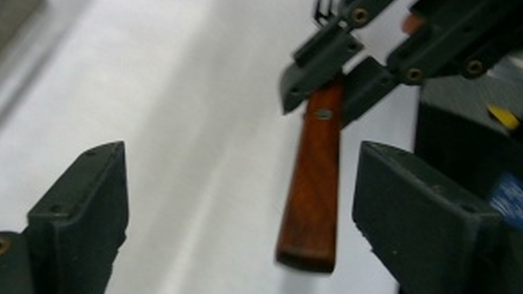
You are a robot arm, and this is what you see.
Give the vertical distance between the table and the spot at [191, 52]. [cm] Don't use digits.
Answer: Zero centimetres
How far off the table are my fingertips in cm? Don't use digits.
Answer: Nine centimetres
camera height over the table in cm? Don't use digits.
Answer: Nineteen centimetres
